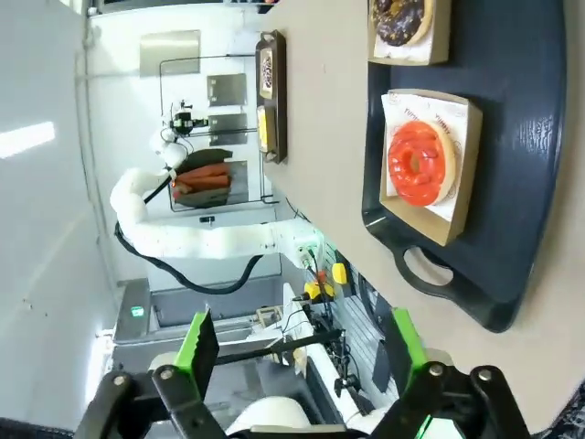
**Between the spot at pixel column 10, row 277 and the spot at pixel column 197, row 88, how much farther out is the latter in inches? Round it.**
87

**How far off is the red donut near column 420, row 162 from whoever took this picture in inches? Round it.**
13

**Depth reading at the spot at pixel column 297, row 111 in inches? Round it.**
31

